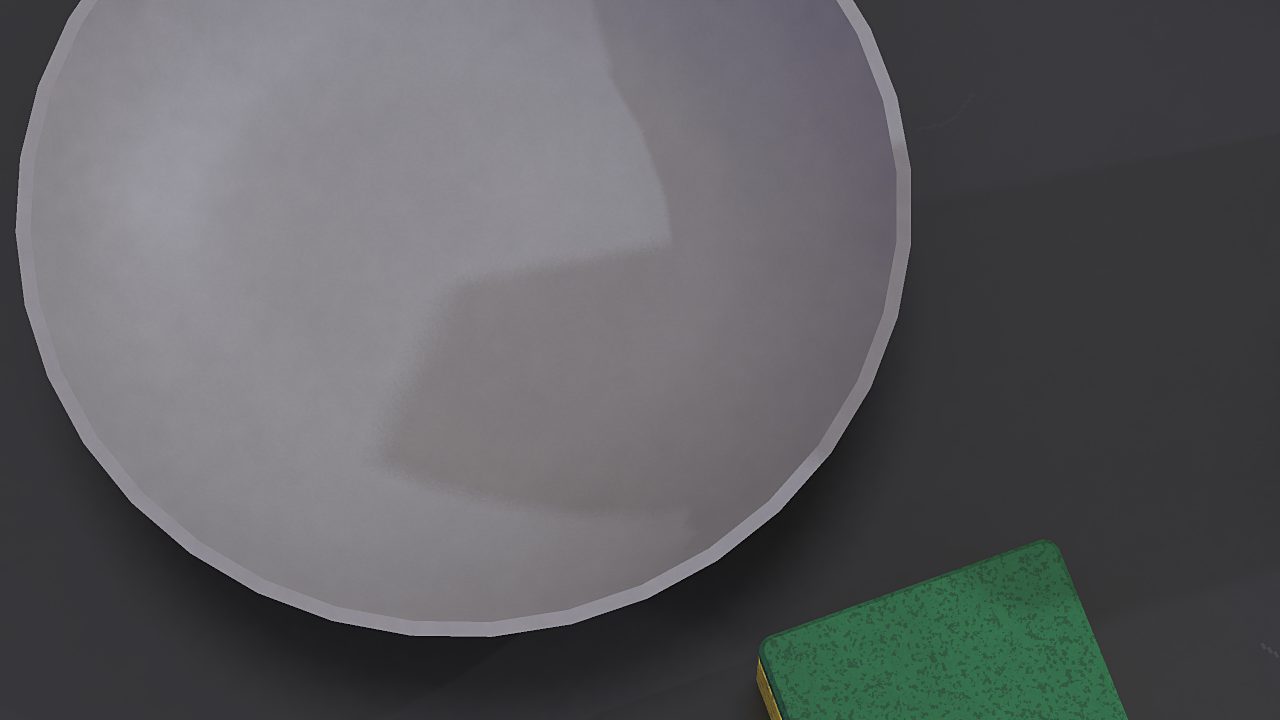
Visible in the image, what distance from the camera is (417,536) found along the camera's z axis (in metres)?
0.876

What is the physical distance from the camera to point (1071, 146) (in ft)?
2.996

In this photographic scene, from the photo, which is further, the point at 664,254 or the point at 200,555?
the point at 664,254

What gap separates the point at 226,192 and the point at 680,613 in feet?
0.432

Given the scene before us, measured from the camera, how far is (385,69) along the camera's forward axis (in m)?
0.914

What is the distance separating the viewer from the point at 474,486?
887 mm

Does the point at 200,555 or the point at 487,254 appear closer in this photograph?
the point at 200,555

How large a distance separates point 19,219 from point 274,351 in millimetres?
63

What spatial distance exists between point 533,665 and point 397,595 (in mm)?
39

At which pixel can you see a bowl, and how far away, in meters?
(463, 285), 0.900 meters

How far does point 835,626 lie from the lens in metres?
0.854

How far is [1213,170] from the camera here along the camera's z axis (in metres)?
0.911

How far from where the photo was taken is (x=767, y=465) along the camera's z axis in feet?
2.836

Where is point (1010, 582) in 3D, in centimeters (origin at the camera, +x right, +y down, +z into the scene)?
(7.4, 4.5, 85.6)

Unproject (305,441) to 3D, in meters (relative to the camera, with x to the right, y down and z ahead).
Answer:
(-0.070, 0.017, 0.888)

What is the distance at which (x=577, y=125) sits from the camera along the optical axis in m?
0.911

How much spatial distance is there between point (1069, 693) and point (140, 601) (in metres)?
0.193
